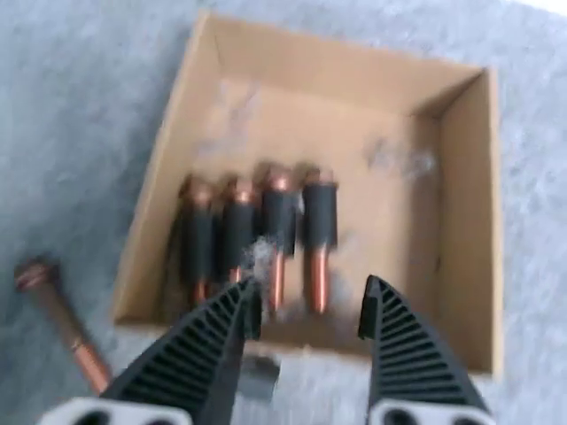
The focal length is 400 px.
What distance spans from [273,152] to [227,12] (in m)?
0.108

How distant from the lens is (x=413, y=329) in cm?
10.1

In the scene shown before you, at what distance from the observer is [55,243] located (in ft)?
0.661

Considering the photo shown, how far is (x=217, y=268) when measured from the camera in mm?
192

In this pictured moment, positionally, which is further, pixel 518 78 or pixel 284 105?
pixel 518 78

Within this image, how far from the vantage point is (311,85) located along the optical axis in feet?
0.777

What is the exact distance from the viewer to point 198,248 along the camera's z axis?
190 mm

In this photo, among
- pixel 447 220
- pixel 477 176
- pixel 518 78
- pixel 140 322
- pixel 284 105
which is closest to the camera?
pixel 140 322

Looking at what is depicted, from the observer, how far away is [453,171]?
0.221 meters

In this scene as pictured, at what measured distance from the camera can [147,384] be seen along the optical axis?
0.265ft

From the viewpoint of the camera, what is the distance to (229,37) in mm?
209

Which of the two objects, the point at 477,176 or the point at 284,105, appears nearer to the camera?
the point at 477,176

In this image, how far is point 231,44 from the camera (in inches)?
8.42

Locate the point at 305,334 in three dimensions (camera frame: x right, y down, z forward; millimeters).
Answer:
(6, 59, 195)

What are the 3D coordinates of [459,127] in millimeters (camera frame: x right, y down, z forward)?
(93, -48, 223)

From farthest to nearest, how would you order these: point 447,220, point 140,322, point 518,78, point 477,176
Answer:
point 518,78
point 447,220
point 477,176
point 140,322

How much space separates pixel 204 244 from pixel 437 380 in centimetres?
13.0

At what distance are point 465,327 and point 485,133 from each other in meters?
0.093

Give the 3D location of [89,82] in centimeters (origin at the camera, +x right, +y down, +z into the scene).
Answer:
(-12.0, -7.7, 23.6)

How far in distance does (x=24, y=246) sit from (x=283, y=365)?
0.462 feet

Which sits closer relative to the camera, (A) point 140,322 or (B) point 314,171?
(A) point 140,322

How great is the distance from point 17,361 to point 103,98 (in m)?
0.144

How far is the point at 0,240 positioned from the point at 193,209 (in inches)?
3.87
